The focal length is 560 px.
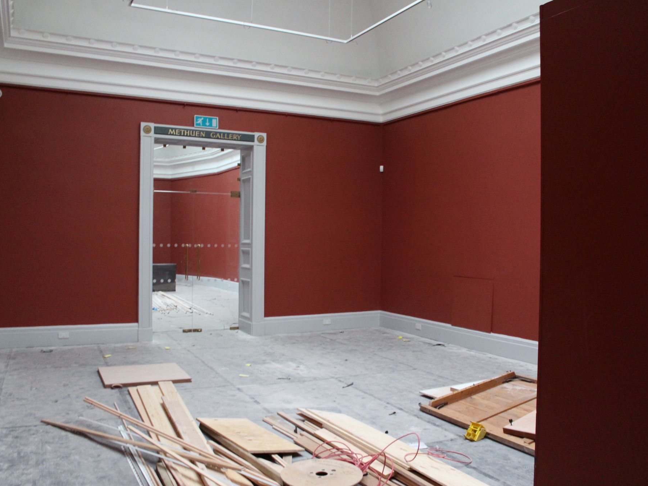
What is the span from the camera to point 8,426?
4.46 metres

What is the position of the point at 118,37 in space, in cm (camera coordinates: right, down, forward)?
(-295, -296, 794)

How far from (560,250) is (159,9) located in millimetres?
5790

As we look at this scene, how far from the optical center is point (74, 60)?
7675 mm

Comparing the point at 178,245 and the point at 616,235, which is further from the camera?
the point at 178,245

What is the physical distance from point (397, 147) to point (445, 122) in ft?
4.01

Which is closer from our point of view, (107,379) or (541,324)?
(541,324)

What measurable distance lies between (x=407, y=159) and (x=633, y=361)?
24.5ft

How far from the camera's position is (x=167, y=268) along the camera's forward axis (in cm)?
975

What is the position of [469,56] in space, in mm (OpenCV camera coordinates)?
(2009, -2576, 7718)

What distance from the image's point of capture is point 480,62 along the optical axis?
7.69 metres

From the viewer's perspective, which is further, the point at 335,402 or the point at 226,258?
the point at 226,258

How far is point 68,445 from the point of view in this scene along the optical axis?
4.09 metres

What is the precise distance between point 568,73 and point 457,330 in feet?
20.5

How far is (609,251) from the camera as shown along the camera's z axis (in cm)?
220

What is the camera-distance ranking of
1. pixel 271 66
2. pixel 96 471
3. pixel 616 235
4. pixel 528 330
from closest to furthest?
pixel 616 235 < pixel 96 471 < pixel 528 330 < pixel 271 66

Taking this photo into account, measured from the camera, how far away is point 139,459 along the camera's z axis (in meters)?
3.81

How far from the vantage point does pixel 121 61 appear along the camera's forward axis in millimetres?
7866

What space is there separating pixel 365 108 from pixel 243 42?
2.40 meters

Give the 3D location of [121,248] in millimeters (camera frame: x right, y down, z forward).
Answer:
(-2962, 74, 8095)

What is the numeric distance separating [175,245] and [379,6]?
5.20 meters

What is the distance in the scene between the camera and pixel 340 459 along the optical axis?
3.78 m

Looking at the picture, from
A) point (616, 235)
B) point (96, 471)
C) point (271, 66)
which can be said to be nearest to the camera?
point (616, 235)
